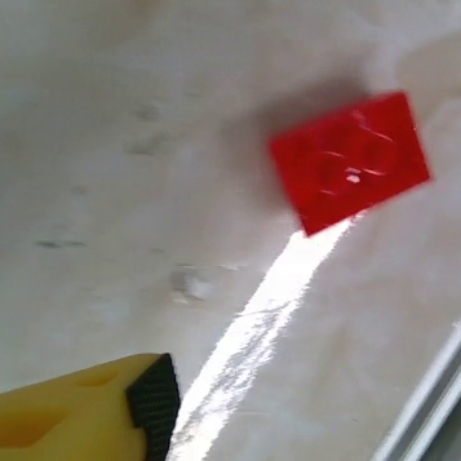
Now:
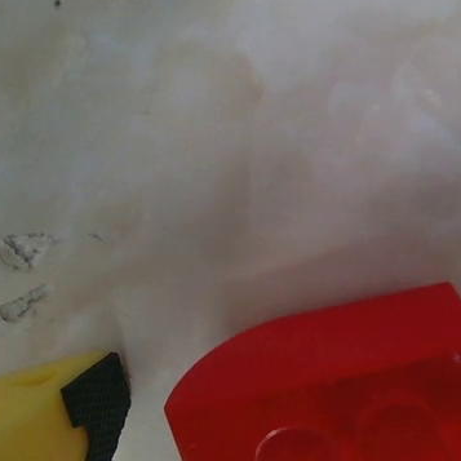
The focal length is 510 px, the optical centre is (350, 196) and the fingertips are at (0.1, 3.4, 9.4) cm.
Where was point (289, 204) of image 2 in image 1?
[291, 60]
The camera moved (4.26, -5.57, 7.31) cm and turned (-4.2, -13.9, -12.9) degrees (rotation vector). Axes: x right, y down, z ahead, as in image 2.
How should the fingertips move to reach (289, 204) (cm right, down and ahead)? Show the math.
In image 1: (291, 60)
Lens distortion: small
Without the rotation = (291, 60) rotated by (4.2, 13.9, 12.9) degrees = (452, 22)
Disparity in y = 22 - 204 = -182 px
Pixels from centre = 22 - 196 = -174 px
Depth = (focal length * move down - pixels from centre * move ahead) / disparity = (510 * (-5.57) - (-174) * 7.31) / (-182) = (-2840.7 - (-1271.94)) / (-182) = -1568.76 / (-182) = 8.6 cm
Right of the camera = (x - centre x) * depth / focal length = (289 - 350) * 8.6 / 510 = -1.0 cm
Down from the camera = (y - centre y) * depth / focal length = (204 - 196) * 8.6 / 510 = 0.1 cm
From the fingertips = (right, down, depth) - fingertips = (-1.0, 0.1, 8.6) - (0.1, 3.4, 9.4) = (-1.1, -3.3, -0.8) cm
Between the fingers? no
